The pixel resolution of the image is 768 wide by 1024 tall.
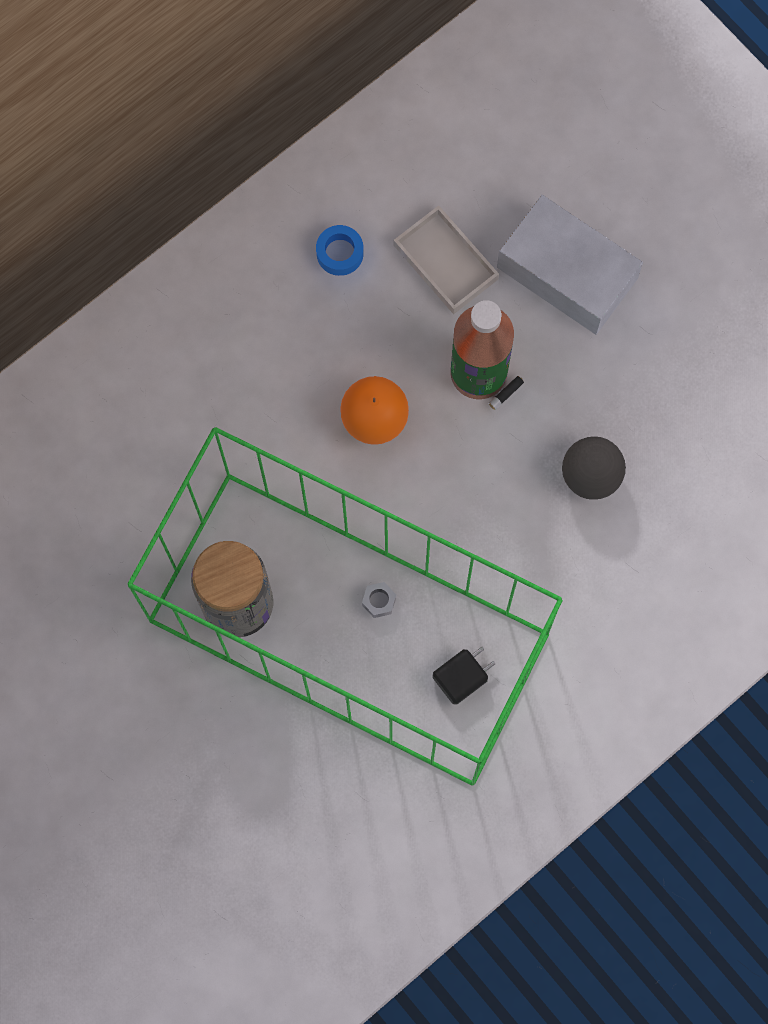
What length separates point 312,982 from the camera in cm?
213.9

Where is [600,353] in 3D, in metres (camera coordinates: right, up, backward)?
(0.235, 0.172, -2.295)

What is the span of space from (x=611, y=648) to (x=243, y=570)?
0.407 metres

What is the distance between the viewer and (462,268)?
7.598ft

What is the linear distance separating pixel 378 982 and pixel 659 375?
708 millimetres

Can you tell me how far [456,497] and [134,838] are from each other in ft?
1.610

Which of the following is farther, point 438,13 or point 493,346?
point 438,13

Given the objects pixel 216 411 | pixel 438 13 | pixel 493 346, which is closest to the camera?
pixel 493 346

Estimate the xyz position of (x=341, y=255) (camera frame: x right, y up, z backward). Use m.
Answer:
(-0.047, 0.281, -2.323)

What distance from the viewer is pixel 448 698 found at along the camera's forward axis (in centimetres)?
220.2

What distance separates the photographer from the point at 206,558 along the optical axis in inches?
82.48

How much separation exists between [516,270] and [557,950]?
103.1cm

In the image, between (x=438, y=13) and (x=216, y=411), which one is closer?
(x=216, y=411)

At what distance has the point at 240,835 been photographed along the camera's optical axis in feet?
7.133

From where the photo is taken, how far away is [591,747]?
2.194m

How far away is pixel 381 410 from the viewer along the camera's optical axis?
2213 millimetres

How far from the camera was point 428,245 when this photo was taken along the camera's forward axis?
2322 mm

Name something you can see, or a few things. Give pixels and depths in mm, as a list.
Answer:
- battery (506,392): 2274 mm
- ball (593,468): 2197 mm
